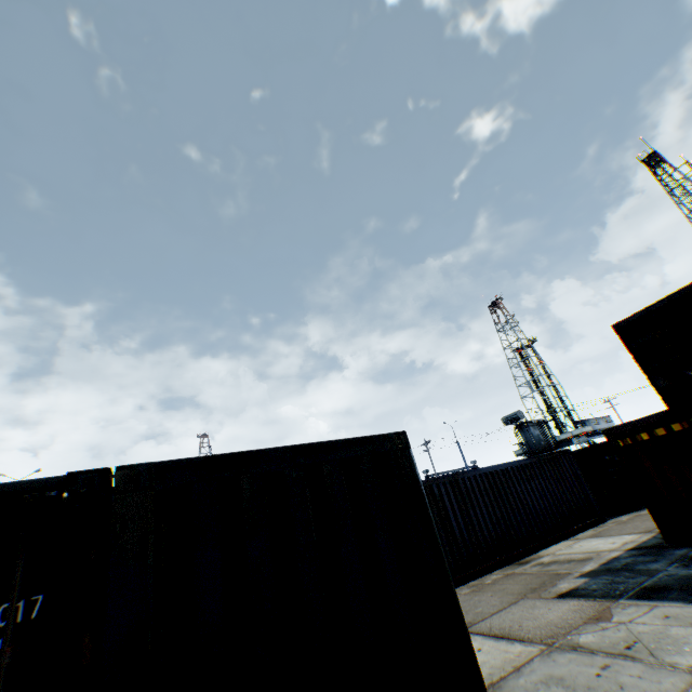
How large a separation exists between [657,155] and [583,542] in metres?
56.2

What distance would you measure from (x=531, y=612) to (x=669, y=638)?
2.60m

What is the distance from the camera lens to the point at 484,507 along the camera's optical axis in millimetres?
12023

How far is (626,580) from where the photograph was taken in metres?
7.13

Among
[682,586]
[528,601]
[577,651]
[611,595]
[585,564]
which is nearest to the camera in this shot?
[577,651]

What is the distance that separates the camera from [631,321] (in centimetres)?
1099

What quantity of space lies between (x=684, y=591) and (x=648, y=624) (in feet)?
4.87

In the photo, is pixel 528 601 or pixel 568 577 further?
pixel 568 577

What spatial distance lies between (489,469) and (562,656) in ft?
27.6

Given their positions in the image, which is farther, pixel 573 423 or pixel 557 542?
pixel 573 423

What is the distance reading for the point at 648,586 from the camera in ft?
21.4

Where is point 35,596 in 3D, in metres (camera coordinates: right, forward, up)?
(-1.82, 2.03, -1.47)

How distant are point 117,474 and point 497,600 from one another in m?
9.03

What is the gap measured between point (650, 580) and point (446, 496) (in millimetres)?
5448

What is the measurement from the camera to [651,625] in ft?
16.6

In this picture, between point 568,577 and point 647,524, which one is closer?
point 568,577

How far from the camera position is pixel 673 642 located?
4488mm

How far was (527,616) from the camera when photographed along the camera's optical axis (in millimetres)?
6590

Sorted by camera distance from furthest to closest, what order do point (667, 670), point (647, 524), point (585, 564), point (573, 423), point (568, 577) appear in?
point (573, 423), point (647, 524), point (585, 564), point (568, 577), point (667, 670)

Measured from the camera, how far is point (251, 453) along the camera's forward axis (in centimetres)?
291

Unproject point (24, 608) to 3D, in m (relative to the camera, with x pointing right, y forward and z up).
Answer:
(-1.85, 1.99, -1.51)

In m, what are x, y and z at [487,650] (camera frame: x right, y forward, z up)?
(2.31, 5.65, -4.97)

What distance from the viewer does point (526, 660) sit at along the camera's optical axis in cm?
503
